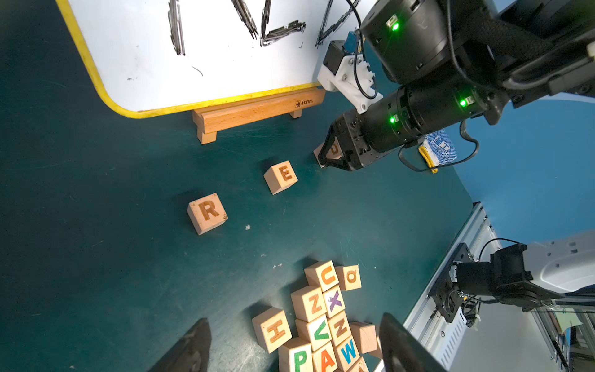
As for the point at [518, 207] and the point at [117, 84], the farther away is the point at [518, 207].
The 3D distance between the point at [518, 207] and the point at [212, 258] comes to 30.2 in.
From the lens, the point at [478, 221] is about 22.5 in away.
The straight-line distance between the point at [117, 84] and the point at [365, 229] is 13.9 in.
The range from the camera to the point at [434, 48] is 6.0 in.
